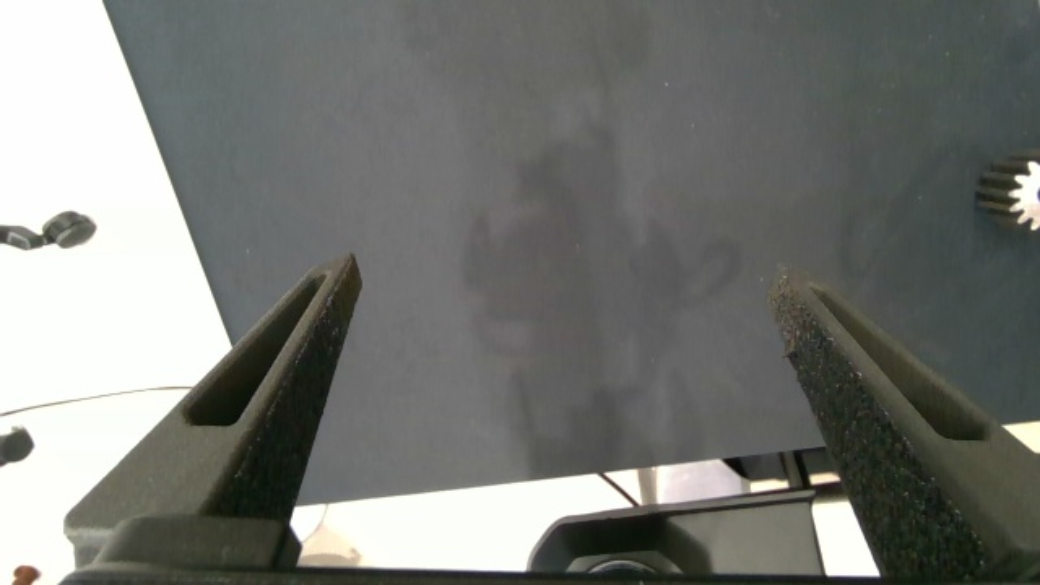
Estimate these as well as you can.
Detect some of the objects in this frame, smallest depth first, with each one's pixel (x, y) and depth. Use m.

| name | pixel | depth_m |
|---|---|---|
| black plastic part | [936, 488] | 0.071 |
| black plastic part | [238, 446] | 0.073 |
| black plastic part | [766, 533] | 0.413 |

